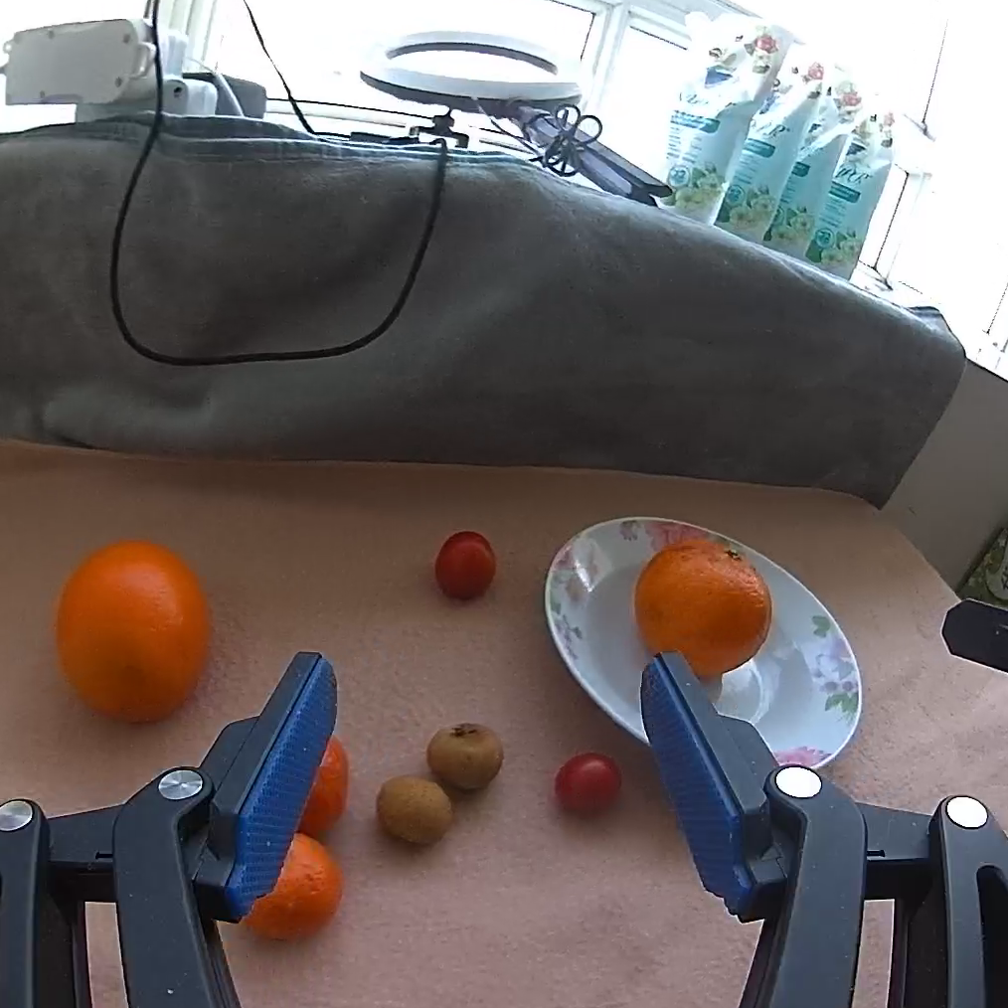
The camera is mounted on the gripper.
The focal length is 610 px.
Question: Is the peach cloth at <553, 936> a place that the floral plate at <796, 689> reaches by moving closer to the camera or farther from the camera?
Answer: closer

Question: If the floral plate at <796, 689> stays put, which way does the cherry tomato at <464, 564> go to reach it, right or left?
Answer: right

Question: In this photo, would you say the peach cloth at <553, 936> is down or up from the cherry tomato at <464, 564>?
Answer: down

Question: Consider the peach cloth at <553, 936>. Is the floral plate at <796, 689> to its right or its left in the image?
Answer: right

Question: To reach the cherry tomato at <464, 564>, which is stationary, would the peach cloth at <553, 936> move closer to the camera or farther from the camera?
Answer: farther

